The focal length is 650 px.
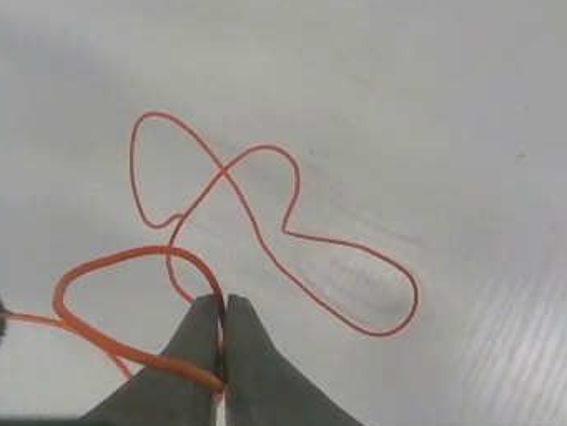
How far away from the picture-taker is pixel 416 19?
339 millimetres

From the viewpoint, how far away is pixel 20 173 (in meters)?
0.377

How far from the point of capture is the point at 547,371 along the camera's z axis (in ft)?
1.004

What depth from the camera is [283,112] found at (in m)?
0.348

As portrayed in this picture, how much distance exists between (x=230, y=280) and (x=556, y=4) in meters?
0.205

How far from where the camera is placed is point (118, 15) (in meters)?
0.376

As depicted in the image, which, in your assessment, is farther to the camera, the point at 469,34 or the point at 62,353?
the point at 62,353

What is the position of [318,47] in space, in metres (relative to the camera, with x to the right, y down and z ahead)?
(0.018, -0.086, 0.348)

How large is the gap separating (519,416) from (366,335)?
0.252 feet

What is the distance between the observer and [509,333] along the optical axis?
0.311 meters

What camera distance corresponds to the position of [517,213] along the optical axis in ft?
1.040

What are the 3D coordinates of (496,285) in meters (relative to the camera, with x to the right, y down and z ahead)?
(0.099, 0.033, 0.315)

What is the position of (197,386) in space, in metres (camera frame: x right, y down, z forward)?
(-0.012, 0.025, 0.095)

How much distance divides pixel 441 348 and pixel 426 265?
4.0cm

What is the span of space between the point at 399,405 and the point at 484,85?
0.518 feet

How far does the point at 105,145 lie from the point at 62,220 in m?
0.049

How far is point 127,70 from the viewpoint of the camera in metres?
0.371

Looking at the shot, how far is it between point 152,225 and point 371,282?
12.1 centimetres

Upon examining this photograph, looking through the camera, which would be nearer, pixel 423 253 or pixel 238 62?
pixel 423 253

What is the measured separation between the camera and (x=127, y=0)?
1.234ft
